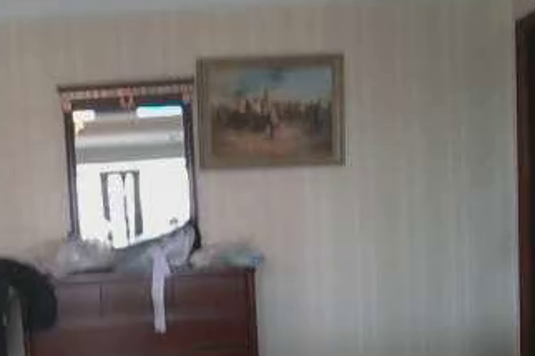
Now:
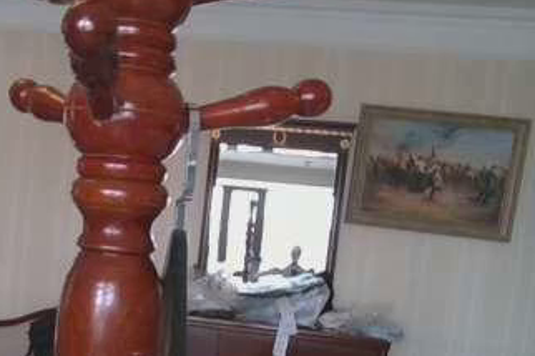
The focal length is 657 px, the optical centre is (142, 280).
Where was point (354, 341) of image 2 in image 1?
[223, 272]
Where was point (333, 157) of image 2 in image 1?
[178, 112]
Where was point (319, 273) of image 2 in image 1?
[186, 221]
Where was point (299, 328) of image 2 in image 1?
[173, 269]
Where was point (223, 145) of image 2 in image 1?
[76, 118]
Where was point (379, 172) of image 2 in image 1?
[222, 119]
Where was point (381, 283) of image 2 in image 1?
[242, 220]
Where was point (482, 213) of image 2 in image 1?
[317, 142]
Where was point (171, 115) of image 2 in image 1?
out of view
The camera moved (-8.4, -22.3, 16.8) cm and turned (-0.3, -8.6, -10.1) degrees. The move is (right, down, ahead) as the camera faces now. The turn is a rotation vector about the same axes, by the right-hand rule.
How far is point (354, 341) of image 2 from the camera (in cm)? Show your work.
Same point in image 1: (223, 272)
Lens distortion: small
With the camera's turn undone = (223, 272) rotated by (0.3, 8.6, 10.1) degrees = (326, 292)
Shift in y = 292 - 341 = -49 px
Pixels from centre = 292 - 280 = 12 px
Depth = (focal length * move down - pixels from centre * move ahead) / shift = (657 * (-22.3) - 12 * 16.8) / (-49) = (-14651.1 - 201.6) / (-49) = -14852.7 / (-49) = 303.1 cm
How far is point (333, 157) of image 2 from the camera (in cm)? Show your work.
Same point in image 1: (178, 112)
Lens distortion: small
With the camera's turn undone = (178, 112) rotated by (0.3, 8.6, 10.1) degrees = (308, 122)
Shift in y = 122 - 157 = -35 px
Pixels from centre = 122 - 280 = -158 px
Depth = (focal length * move down - pixels from centre * move ahead) / shift = (657 * (-22.3) - (-158) * 16.8) / (-35) = (-14651.1 - (-2654.4)) / (-35) = -11996.7 / (-35) = 342.8 cm
